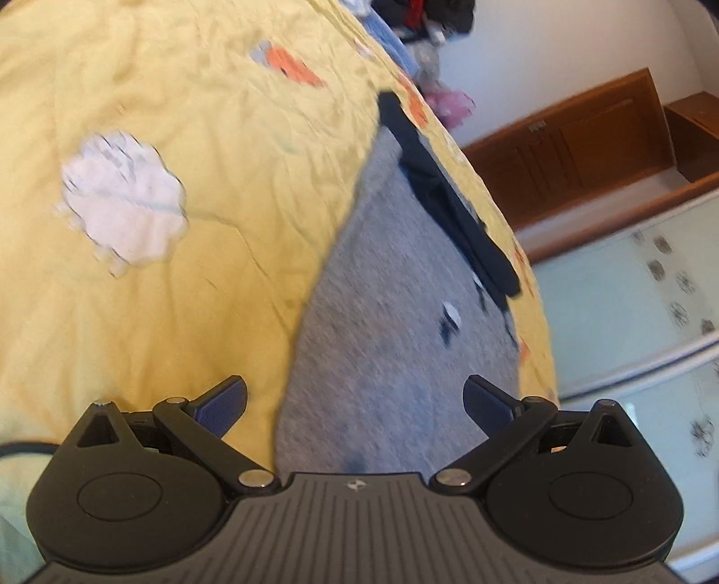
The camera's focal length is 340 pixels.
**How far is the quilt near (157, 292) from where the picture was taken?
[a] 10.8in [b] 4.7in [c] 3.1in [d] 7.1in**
[b]

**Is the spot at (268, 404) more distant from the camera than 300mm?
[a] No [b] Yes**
[a]

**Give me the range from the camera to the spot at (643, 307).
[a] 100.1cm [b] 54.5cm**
[a]

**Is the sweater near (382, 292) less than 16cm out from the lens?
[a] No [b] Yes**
[a]

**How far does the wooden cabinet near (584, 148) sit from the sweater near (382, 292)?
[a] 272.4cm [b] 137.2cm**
[a]

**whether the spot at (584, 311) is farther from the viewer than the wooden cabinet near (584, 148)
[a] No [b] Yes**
[a]

